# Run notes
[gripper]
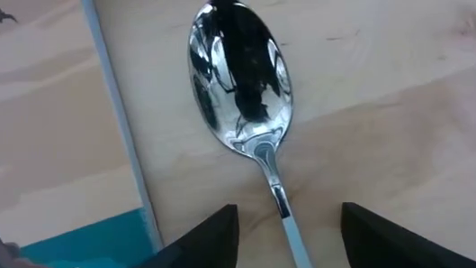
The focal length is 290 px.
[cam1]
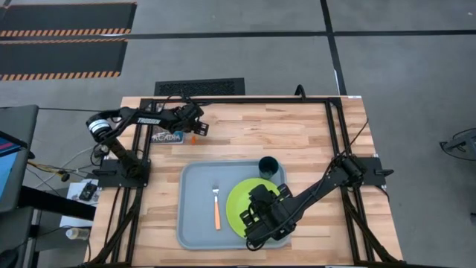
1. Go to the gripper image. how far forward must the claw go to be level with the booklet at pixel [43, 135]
0.7 cm
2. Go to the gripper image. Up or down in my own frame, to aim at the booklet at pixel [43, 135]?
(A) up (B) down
A
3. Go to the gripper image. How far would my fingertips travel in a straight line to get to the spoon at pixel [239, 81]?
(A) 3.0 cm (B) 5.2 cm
B
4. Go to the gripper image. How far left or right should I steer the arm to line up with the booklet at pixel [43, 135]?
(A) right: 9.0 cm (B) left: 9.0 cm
B
